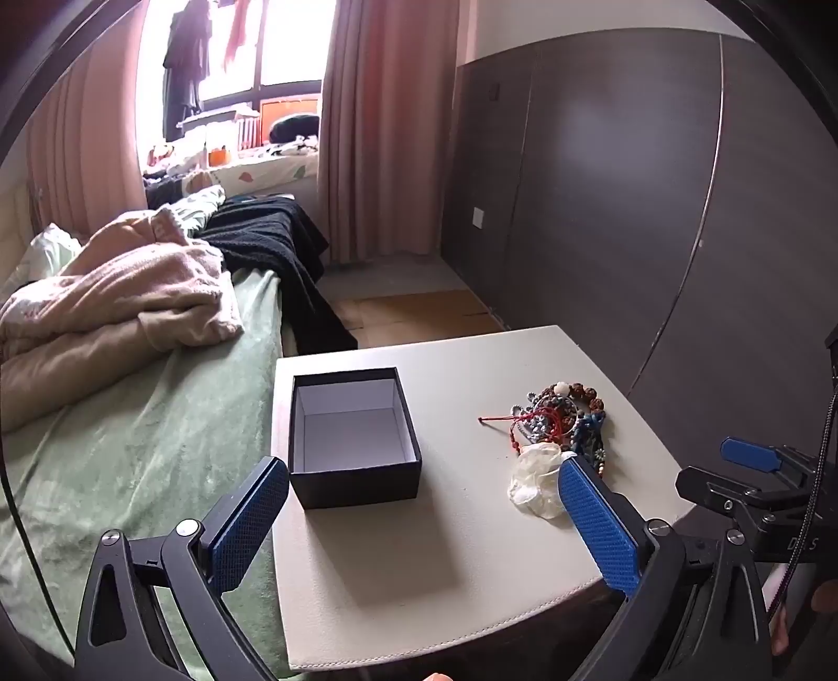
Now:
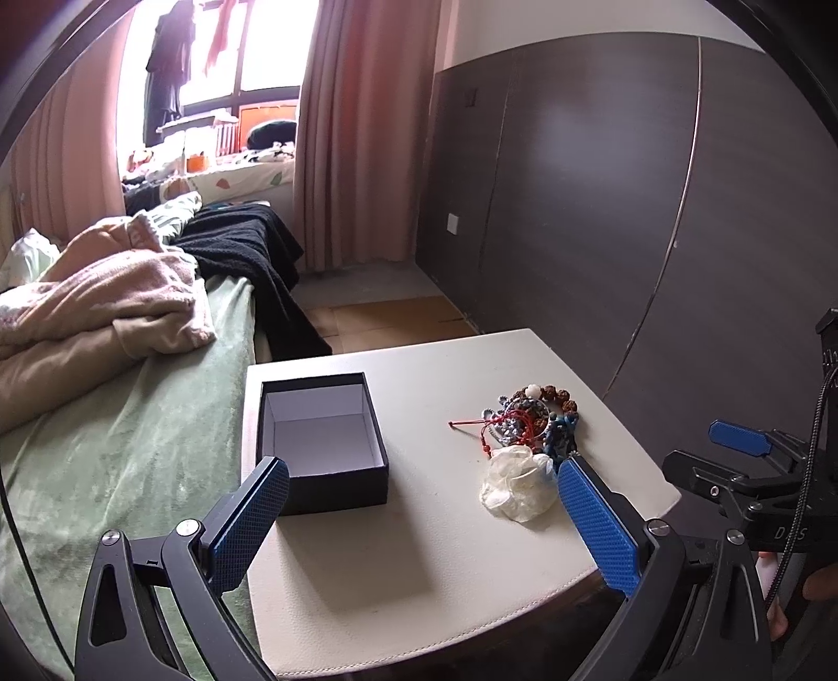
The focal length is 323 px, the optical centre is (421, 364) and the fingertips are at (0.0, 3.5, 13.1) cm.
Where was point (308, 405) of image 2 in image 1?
[340, 399]
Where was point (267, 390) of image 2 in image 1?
[298, 383]
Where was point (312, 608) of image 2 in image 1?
[340, 601]
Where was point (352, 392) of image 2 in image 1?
[384, 387]
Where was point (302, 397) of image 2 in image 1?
[334, 391]
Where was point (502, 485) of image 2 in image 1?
[530, 481]
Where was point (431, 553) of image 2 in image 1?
[460, 549]
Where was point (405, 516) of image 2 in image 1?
[434, 511]
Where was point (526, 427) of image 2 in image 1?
[554, 425]
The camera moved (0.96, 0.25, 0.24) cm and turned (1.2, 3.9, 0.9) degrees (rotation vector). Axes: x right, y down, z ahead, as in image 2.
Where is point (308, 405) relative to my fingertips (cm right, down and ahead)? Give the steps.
Same point in image 1: (340, 399)
Lens distortion: small
Without the rotation = (340, 399) rotated by (-1.2, -3.9, -0.9) degrees = (317, 408)
Disparity in x = 317 - 308 = 9 px, too small to triangulate
Depth ≈ 31.2 cm
Right of the camera ≈ -11.5 cm
Down from the camera ≈ 4.2 cm
From the fingertips = (right, down, depth) - fingertips = (-11.5, 4.2, 31.2) - (0.0, 3.5, 13.1) = (-11.5, 0.7, 18.1) cm
If I closed now, would that point be between the fingertips? no
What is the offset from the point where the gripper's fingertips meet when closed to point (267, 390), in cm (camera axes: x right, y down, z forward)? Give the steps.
Same point in image 1: (298, 383)
Lens distortion: small
Without the rotation = (298, 383) rotated by (-1.2, -3.9, -0.9) degrees = (272, 393)
Disparity in x = 272 - 267 = 5 px, too small to triangulate
Depth ≈ 28.5 cm
Right of the camera ≈ -14.8 cm
Down from the camera ≈ 2.5 cm
From the fingertips = (right, down, depth) - fingertips = (-14.8, 2.5, 28.5) - (0.0, 3.5, 13.1) = (-14.8, -1.0, 15.4) cm
If I closed now, would that point be between the fingertips? no
